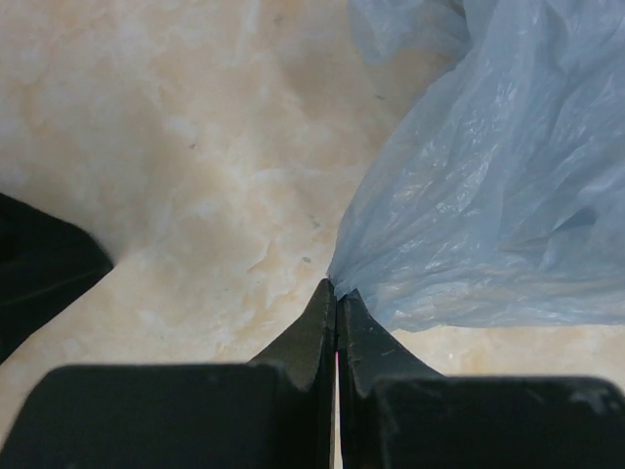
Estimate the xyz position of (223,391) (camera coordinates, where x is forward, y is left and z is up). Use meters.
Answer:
(0.034, 0.007, -0.012)

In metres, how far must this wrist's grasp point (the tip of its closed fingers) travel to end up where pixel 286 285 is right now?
0.14

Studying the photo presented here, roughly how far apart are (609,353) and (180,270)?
11.38 inches

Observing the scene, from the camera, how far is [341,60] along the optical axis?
270 mm

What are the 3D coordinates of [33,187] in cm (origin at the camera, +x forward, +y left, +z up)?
(31.1, 19.8, 3.4)

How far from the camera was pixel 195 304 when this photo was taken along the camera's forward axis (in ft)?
0.98

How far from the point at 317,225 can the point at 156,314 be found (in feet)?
0.43

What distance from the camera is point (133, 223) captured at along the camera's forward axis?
30.1 centimetres

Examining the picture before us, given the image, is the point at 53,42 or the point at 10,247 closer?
the point at 10,247

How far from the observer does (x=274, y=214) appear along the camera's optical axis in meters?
0.28

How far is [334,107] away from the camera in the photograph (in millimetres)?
273

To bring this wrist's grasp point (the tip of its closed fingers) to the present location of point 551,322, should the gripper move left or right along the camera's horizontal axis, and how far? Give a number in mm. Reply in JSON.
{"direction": "right", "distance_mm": 141}

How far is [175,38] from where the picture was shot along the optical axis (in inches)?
11.29

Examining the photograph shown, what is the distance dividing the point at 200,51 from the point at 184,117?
4.5 centimetres

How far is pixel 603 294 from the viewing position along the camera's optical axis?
24.3 centimetres

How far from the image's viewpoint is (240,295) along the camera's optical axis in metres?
0.29

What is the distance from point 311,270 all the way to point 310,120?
98 mm

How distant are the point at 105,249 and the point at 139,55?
5.35 inches

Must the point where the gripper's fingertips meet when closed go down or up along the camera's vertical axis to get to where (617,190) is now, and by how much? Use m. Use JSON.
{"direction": "up", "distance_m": 0.045}

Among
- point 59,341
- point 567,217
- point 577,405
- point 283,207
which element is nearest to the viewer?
point 577,405

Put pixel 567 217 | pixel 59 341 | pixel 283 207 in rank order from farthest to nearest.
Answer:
pixel 59 341 > pixel 283 207 > pixel 567 217

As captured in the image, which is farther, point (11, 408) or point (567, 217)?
point (11, 408)

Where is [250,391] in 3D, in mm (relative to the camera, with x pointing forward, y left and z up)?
(34, 5, -12)

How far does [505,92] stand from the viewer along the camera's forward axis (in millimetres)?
186

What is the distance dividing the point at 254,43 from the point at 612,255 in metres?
0.26

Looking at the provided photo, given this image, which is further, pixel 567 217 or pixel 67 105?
pixel 67 105

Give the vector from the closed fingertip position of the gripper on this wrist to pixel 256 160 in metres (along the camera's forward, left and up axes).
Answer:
(0.135, 0.046, 0.068)
